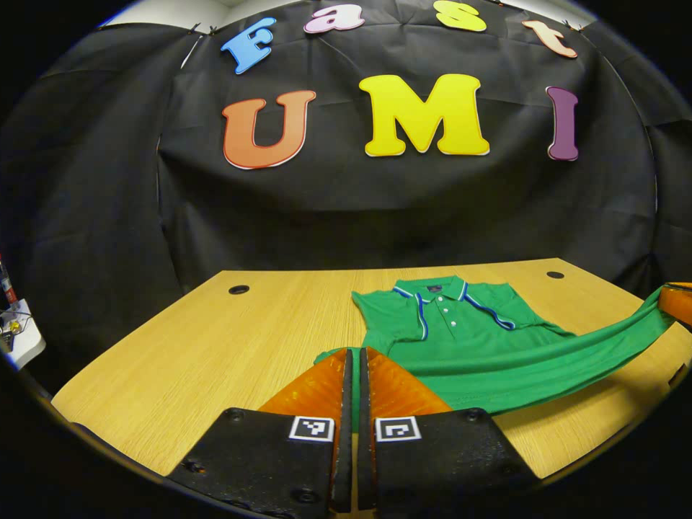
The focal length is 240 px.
> Between point 272,100 and point 187,384, which is nearer the lens?
point 187,384
> Between point 473,262 and point 189,370, which is nearer the lens?
point 189,370
> Between point 317,231 and point 347,395, which is nearer the lens?
point 347,395
> How far into the scene is point 369,189, counting from the camera?
629 millimetres
> Checking: how far is point 369,189 from point 272,100?
487 millimetres
